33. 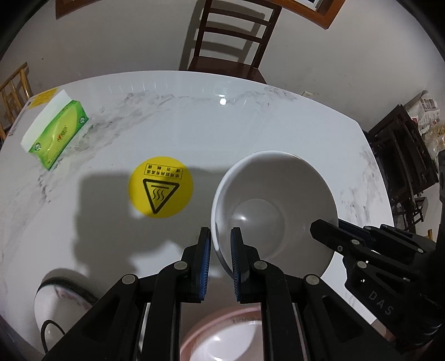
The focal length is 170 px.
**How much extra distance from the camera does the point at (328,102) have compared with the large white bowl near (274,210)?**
Approximately 0.928 m.

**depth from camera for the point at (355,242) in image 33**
Approximately 0.090 m.

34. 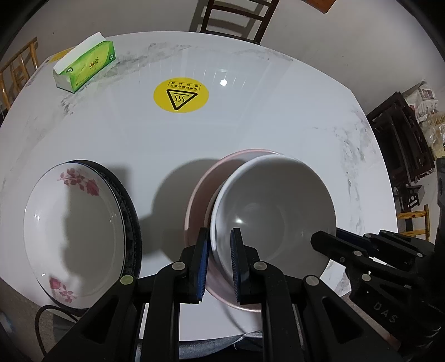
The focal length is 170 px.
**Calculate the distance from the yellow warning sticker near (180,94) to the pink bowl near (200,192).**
Approximately 0.214 m.

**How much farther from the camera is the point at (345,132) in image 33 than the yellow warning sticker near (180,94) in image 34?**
0.173 m.

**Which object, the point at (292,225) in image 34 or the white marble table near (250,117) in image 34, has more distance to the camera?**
The white marble table near (250,117) in image 34.

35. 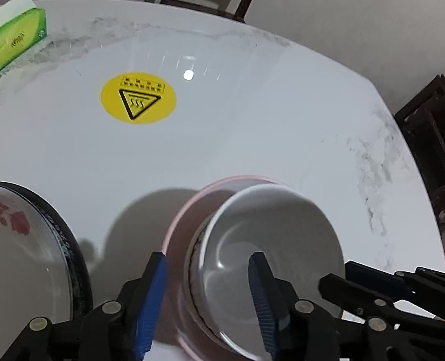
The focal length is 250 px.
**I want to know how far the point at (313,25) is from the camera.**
Approximately 1.090 m.

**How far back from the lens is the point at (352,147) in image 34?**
Approximately 0.347 m.

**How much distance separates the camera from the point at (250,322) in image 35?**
Approximately 0.164 m.

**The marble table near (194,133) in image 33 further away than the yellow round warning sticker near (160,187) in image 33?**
Yes.

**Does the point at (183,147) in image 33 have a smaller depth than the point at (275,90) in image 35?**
Yes.

